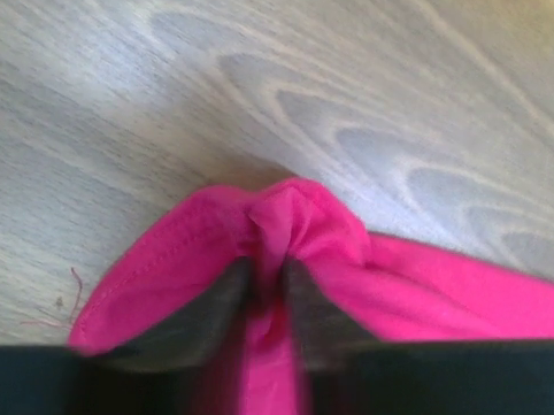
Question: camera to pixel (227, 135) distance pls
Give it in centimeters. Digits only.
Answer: 16.5

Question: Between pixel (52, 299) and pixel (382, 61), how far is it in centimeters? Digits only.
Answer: 15.2

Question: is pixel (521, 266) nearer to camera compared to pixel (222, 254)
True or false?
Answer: false

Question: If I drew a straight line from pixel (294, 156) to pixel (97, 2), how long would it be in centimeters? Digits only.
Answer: 8.5

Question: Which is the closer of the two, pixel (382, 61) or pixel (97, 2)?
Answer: pixel (97, 2)

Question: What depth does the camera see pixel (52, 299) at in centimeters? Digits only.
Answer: 16.4

